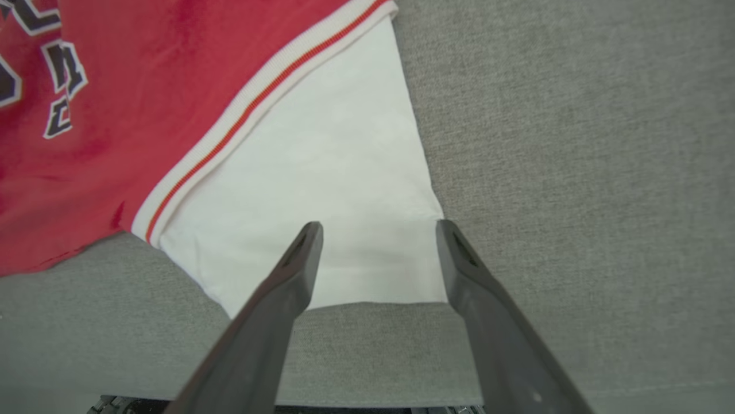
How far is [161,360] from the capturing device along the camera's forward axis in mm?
164

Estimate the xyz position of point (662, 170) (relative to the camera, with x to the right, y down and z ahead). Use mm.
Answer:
(110, -13, 102)

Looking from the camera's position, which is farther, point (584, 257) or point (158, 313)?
point (158, 313)

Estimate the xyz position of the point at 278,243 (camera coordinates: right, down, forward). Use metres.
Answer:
(-0.043, 0.018, 0.136)

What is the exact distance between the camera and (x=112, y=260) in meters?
0.161

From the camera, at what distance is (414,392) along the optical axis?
13.3cm

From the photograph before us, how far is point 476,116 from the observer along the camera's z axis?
11.4 centimetres

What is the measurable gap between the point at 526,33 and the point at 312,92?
0.296ft

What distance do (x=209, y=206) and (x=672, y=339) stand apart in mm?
212

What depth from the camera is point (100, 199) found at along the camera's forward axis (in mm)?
152

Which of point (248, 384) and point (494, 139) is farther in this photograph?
point (494, 139)

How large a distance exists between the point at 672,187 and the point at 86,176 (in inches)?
10.86

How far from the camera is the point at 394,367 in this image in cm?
13.3

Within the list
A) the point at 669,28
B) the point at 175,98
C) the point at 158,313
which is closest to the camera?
the point at 669,28

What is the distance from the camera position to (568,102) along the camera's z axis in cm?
10.7

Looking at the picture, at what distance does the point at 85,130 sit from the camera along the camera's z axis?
0.146m

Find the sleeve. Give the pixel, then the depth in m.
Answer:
[321, 190], 0.130 m

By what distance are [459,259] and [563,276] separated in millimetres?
59
